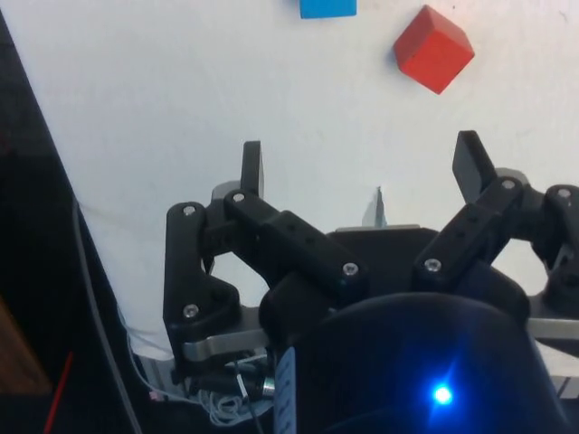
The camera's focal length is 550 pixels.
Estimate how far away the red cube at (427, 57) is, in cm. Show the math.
Real size ≈ 6.6 cm
Opposite edges: (411, 78), (454, 24)
Size in the image = sqrt((454 - 411)^2 + (78 - 24)^2) = 69 px
Depth = focal length * real size / size in the image = 550 * 6.6 / 69 = 52.6 cm
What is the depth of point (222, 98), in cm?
59.1
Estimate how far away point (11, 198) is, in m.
1.548
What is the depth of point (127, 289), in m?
0.818
